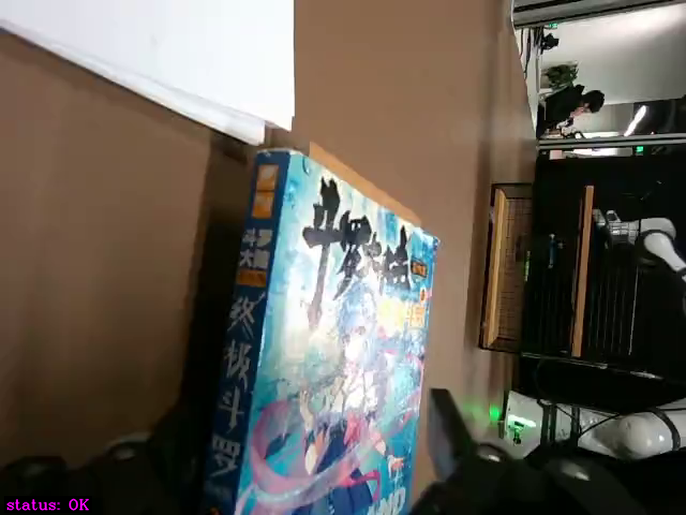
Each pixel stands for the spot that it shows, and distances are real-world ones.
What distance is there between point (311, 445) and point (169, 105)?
approximately 12.5 cm
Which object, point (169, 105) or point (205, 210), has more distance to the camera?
point (205, 210)
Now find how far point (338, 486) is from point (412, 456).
approximately 7.9 cm
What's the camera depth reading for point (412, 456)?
approximately 23.6 cm
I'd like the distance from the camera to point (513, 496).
approximately 9.0 cm
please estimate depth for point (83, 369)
approximately 11.2 cm
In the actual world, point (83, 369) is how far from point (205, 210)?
approximately 6.3 cm
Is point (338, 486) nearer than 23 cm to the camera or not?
yes
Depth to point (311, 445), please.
approximately 15.2 cm
